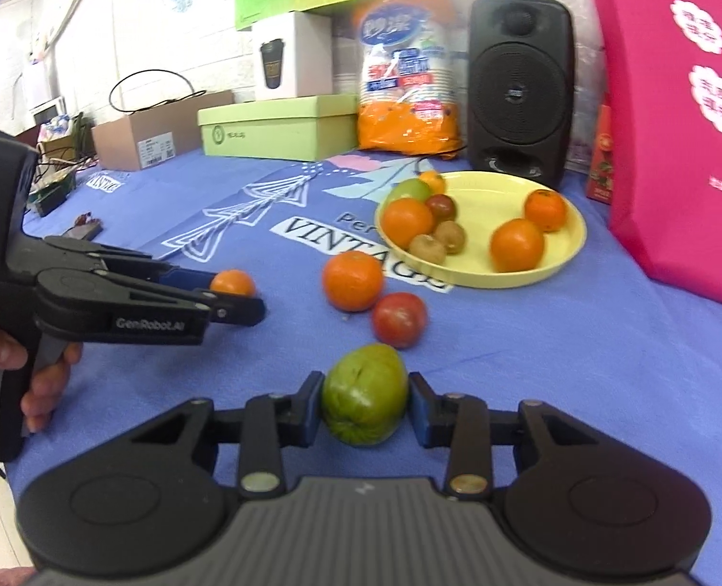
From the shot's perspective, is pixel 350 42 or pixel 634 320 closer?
pixel 634 320

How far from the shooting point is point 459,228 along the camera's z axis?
0.280 metres

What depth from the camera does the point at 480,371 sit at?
0.625 feet

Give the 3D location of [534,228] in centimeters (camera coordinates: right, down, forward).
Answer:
(13.1, -4.9, 24.3)

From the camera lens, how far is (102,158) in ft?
2.304

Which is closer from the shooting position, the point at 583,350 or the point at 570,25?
the point at 583,350

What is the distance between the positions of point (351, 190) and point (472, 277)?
0.689 feet

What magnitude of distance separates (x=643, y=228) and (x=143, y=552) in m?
0.341

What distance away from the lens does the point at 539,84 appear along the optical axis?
31.3 centimetres

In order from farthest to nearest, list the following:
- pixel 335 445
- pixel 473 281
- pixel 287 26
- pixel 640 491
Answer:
pixel 287 26
pixel 473 281
pixel 335 445
pixel 640 491

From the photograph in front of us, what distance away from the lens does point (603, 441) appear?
2.44 inches

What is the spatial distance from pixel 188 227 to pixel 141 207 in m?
0.154

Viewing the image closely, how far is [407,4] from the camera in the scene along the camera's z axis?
390 mm

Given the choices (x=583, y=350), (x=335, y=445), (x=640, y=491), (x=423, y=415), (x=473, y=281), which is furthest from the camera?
(x=473, y=281)

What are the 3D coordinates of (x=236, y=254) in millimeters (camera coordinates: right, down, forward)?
(-112, -35, 307)

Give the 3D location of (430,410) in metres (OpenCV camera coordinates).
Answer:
(0.020, 0.034, 0.099)

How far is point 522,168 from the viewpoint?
384 millimetres

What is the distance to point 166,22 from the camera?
0.689 meters

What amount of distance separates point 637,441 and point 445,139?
1.438ft

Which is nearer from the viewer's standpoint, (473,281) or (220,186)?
(473,281)

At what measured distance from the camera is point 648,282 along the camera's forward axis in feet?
0.753

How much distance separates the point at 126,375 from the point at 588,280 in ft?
1.144

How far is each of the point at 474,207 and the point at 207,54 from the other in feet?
2.631
